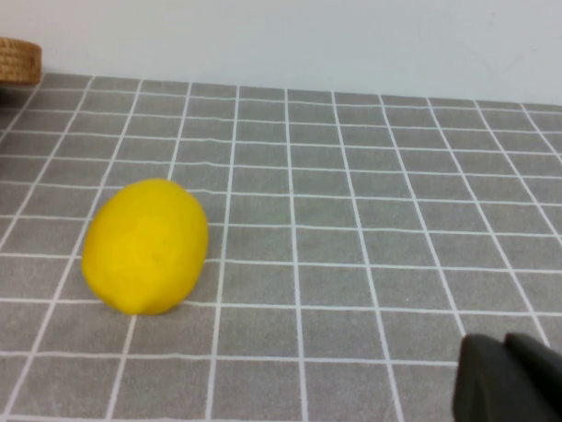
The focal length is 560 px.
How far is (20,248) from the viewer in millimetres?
288

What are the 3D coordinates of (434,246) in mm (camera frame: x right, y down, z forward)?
(89, 21, 325)

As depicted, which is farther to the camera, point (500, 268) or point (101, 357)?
point (500, 268)

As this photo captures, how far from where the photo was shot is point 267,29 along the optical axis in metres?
0.417

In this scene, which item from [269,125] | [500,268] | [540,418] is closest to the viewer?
[540,418]

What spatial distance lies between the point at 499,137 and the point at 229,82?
21.0cm

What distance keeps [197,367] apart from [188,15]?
26.8 cm

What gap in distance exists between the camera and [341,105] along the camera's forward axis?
43.8 centimetres

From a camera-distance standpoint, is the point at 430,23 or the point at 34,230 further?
the point at 430,23

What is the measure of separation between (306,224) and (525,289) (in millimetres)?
125

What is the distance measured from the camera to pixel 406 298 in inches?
11.48

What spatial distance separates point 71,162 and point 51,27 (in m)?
0.128

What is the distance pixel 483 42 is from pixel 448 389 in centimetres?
27.8

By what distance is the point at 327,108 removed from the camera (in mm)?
435

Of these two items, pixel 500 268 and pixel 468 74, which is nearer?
pixel 500 268

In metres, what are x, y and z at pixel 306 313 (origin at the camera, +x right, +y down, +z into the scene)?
(0.013, 0.051, 0.278)

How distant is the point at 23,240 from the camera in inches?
11.53

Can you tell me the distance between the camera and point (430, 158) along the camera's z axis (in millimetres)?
393

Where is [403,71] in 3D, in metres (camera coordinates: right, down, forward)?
(0.095, -0.108, 0.439)

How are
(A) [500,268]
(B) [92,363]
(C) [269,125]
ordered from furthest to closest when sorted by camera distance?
1. (C) [269,125]
2. (A) [500,268]
3. (B) [92,363]

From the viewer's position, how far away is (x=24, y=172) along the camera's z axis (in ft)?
1.102

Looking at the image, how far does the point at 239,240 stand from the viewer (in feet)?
1.028

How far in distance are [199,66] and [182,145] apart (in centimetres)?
9.0
